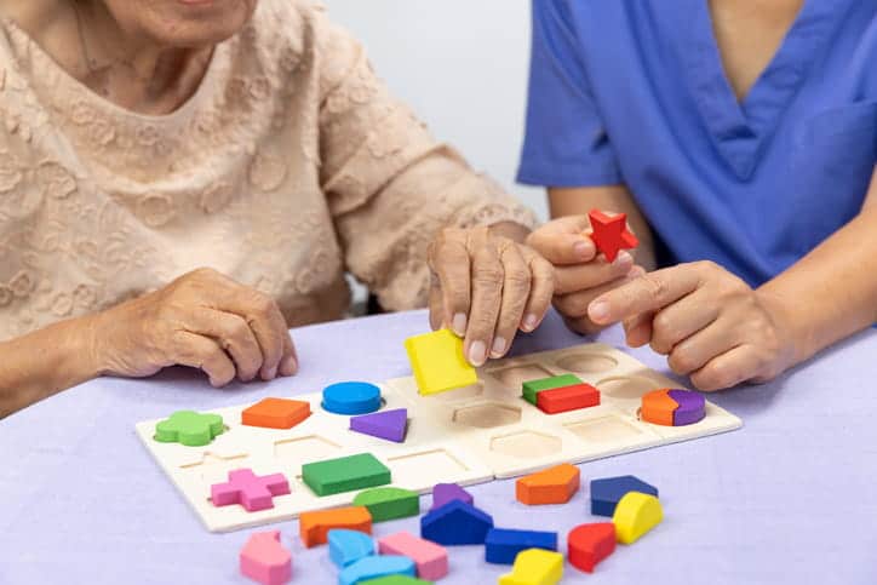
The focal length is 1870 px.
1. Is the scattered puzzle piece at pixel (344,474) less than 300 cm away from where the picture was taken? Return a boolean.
True
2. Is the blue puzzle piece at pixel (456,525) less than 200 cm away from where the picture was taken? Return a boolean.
True
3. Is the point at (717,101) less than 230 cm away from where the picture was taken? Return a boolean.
True
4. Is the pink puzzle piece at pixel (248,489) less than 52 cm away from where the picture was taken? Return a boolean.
False
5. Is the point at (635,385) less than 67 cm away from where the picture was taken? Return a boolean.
False
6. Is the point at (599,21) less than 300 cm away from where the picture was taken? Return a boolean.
True
